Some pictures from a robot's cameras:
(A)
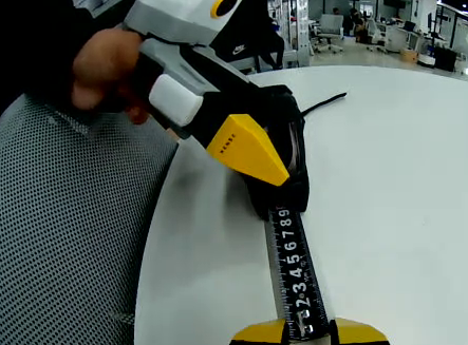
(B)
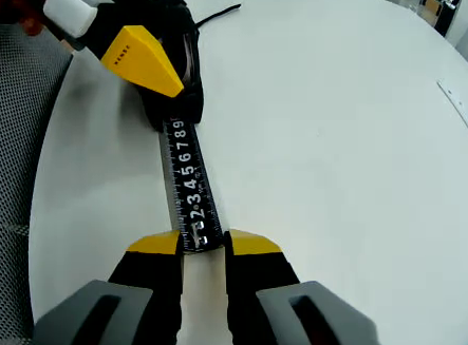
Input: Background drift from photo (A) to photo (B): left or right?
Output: left
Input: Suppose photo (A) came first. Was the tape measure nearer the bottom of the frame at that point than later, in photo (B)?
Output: yes
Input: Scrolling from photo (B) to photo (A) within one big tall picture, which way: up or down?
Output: up
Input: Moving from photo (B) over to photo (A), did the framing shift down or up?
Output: up
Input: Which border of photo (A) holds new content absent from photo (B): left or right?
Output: left
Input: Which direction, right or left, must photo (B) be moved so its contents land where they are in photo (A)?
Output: right
